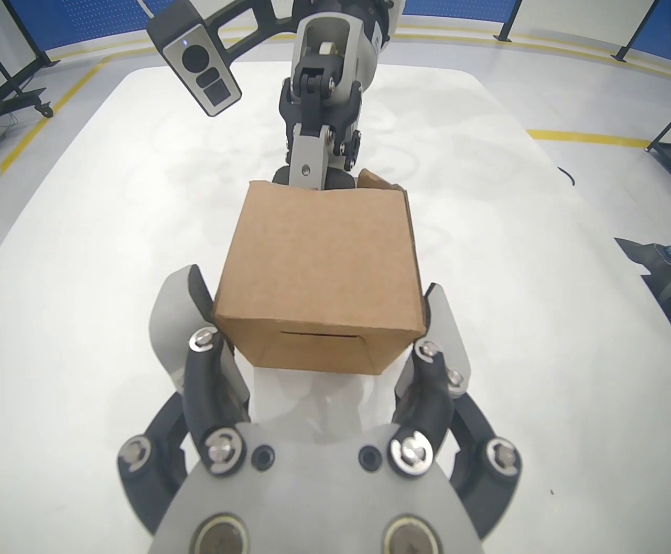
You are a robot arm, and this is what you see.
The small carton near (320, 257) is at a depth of 103 mm.
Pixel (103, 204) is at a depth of 231 mm.
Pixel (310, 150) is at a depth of 143 mm.
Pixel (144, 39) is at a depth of 2114 mm.
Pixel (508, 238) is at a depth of 224 mm.
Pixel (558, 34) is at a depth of 2310 mm.
